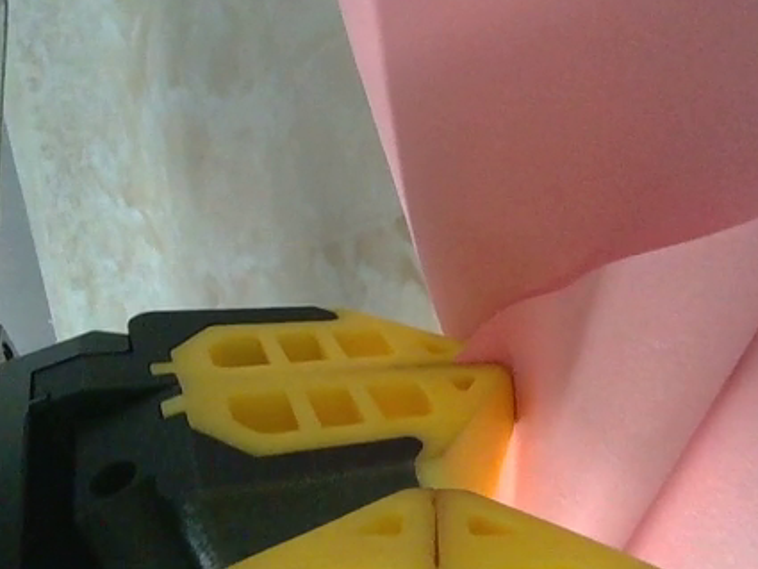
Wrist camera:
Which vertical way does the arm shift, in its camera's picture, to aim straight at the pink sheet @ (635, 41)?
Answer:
up
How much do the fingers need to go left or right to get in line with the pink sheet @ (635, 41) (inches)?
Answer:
right: 1.2 inches
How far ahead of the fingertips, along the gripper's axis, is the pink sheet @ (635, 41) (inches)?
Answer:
1.6 inches
